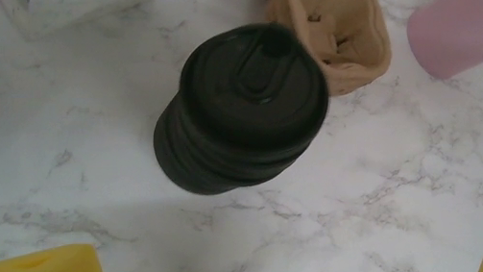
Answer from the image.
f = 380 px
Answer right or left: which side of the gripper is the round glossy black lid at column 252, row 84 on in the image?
left

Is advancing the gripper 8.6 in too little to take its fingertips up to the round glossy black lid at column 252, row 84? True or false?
false

